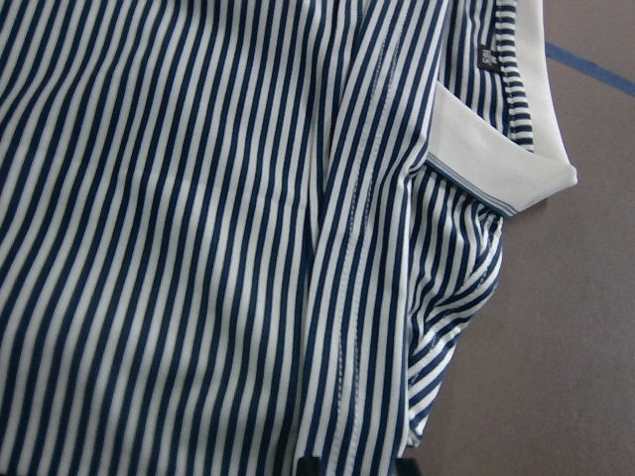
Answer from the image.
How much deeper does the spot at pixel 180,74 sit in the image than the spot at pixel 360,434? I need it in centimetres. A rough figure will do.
3 centimeters
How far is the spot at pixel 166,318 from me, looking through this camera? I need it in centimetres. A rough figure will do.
18 centimeters
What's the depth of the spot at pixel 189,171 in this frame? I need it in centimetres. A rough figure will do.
20 centimeters
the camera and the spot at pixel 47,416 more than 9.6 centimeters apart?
yes
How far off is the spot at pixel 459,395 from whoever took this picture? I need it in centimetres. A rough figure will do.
20 centimeters
